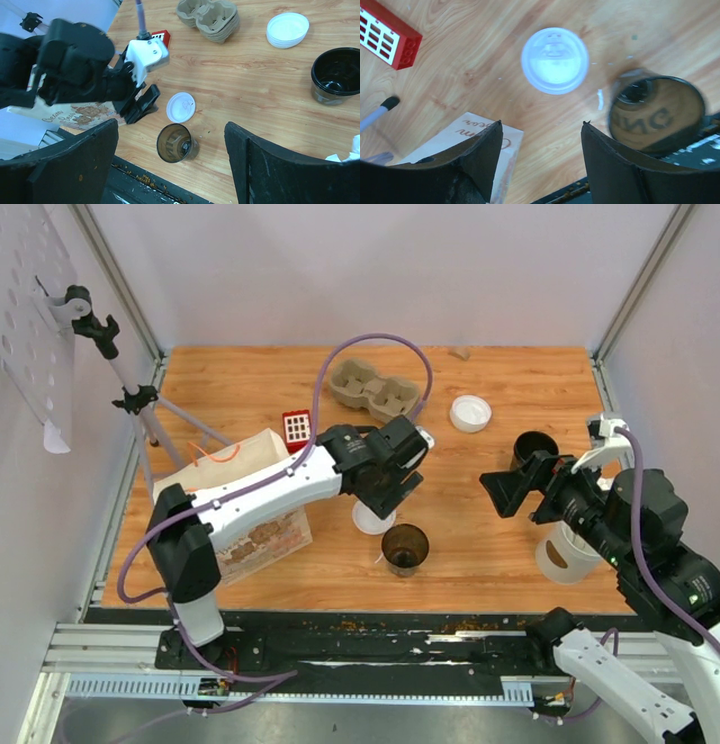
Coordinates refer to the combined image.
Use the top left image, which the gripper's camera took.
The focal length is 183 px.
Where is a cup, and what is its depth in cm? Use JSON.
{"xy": [176, 143], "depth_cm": 48.8}
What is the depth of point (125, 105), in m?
0.312
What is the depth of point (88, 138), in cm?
10.0
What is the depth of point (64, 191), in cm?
7.9
